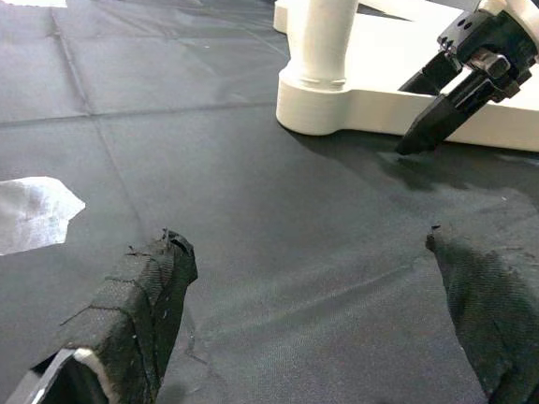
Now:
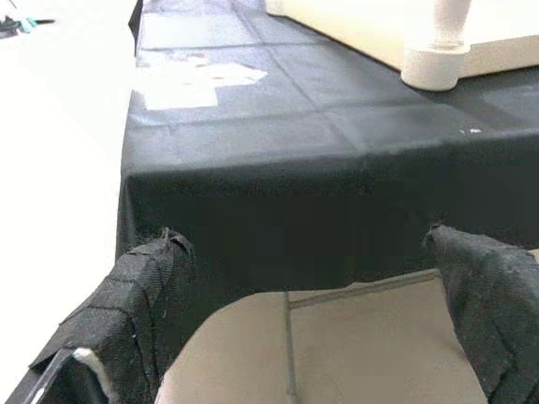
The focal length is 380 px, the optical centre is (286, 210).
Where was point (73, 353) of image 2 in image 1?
on the gripper
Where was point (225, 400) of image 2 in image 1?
out of view
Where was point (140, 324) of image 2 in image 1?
on the gripper
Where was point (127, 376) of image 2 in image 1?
on the gripper
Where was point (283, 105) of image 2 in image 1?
hidden
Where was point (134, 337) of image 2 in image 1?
on the gripper
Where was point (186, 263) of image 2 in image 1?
on the gripper
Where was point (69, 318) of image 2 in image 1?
on the gripper
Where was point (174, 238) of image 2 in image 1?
on the gripper
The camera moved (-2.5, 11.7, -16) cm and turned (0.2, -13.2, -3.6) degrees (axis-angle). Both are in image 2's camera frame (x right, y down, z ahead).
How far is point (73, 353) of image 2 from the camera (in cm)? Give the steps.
In image 1: it moves with the camera, so can't triangulate
Estimated depth: about 5.8 cm
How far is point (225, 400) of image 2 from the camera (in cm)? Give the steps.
In image 1: out of view, so can't triangulate
Estimated depth: about 81.5 cm
